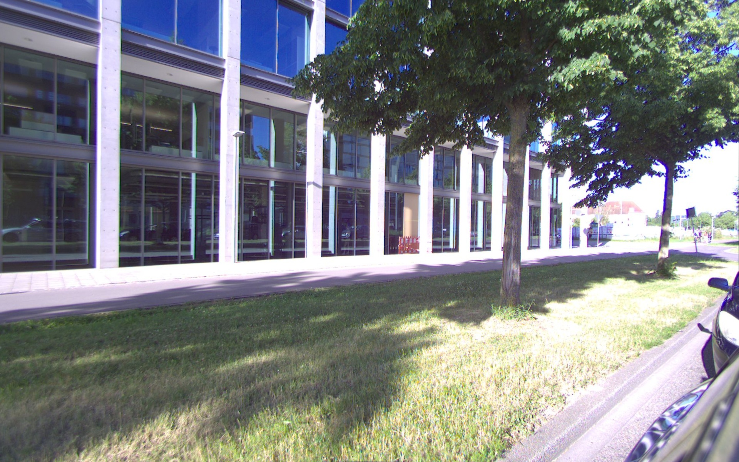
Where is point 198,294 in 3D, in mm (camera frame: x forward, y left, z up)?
(8057, 3509, -1383)

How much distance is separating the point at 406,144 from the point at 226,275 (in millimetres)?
6139

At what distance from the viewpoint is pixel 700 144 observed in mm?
12472

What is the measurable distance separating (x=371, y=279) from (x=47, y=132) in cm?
1142

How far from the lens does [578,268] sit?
14196 millimetres

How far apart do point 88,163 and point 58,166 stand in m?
0.81

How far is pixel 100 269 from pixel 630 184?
19011 millimetres

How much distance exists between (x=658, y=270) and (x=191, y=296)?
14.5m

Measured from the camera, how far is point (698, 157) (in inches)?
524

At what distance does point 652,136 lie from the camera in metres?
11.4

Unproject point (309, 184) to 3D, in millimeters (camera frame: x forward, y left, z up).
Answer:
(16545, 2402, 1764)

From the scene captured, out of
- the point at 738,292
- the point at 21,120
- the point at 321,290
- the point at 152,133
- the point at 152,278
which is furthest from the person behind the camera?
the point at 152,133

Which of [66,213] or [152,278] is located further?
[66,213]

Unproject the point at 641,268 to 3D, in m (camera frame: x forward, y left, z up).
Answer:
(14.76, -10.68, -1.54)

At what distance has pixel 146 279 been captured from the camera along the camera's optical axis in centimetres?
977

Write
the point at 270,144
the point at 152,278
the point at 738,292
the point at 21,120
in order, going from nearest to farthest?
the point at 738,292 < the point at 152,278 < the point at 270,144 < the point at 21,120

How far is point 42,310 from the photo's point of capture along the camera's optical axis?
21.3 ft

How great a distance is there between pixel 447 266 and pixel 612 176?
652 cm

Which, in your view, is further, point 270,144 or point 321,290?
point 270,144

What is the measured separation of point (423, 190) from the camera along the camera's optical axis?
2139 cm

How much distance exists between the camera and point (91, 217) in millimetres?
12971

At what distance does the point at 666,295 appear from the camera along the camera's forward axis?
313 inches

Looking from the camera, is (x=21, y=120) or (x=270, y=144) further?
(x=21, y=120)
